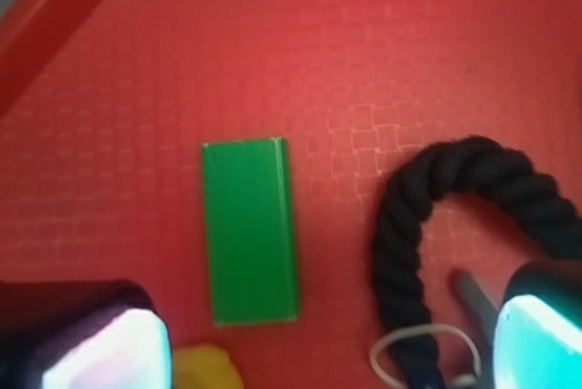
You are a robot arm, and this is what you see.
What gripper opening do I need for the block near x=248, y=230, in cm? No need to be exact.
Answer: Around 3 cm.
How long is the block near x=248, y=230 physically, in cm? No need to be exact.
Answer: Around 6 cm.
